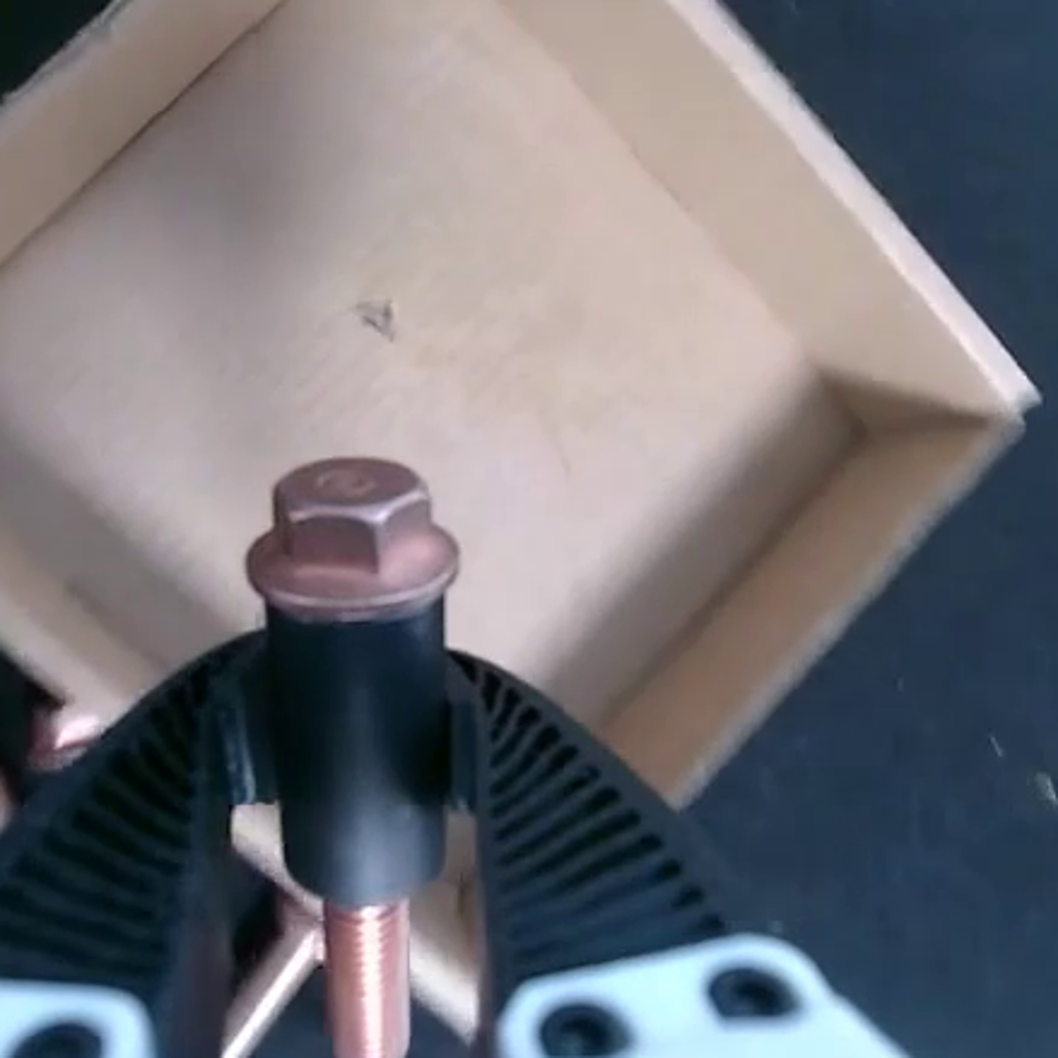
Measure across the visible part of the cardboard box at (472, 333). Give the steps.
Actual size ≈ 16.0 cm
Edges: (71, 696), (767, 67)
Apparent size = √((767 - 71)² + (696 - 67)²) = 938 px
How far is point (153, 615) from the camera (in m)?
0.212
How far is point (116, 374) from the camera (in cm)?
20.7
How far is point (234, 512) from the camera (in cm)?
21.4
